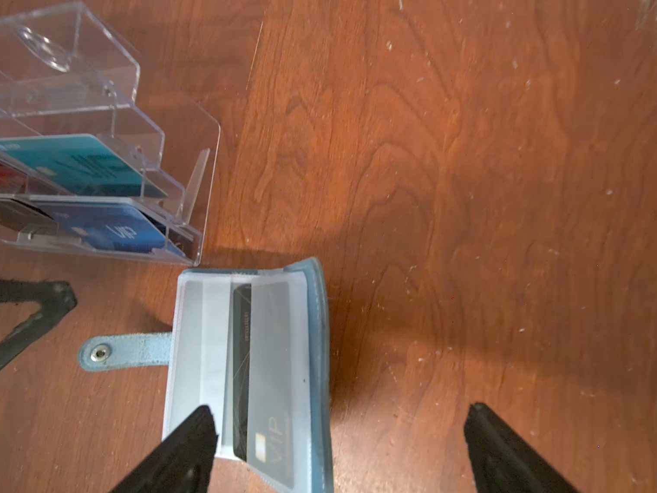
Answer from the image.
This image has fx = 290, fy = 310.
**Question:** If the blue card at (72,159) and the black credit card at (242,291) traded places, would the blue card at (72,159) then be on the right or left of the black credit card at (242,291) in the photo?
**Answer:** Right

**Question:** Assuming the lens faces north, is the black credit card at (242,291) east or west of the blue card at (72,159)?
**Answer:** East

